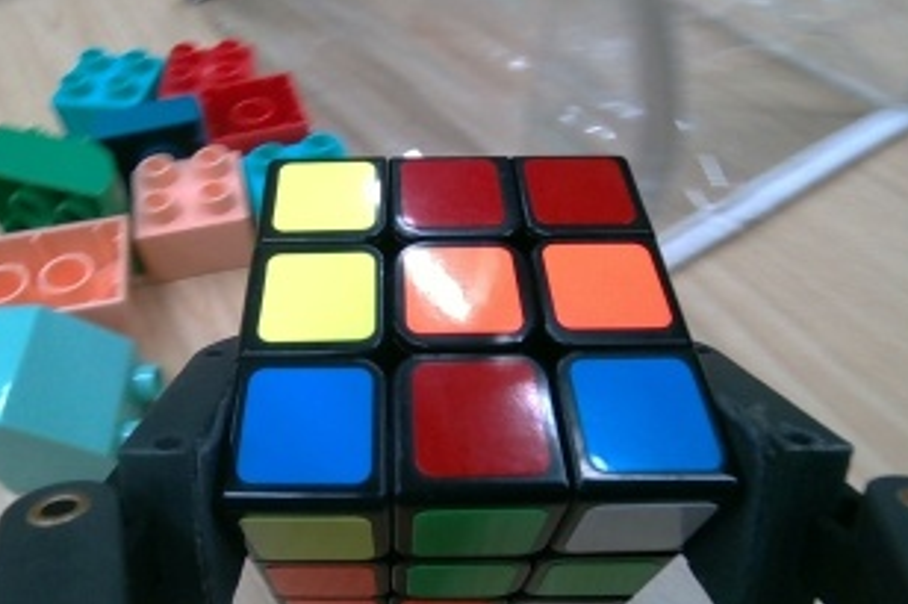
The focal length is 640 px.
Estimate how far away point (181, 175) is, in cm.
19.0
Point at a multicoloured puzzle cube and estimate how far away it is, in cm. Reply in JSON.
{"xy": [479, 475], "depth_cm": 6.8}
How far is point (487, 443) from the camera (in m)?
0.070
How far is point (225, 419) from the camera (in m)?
0.074
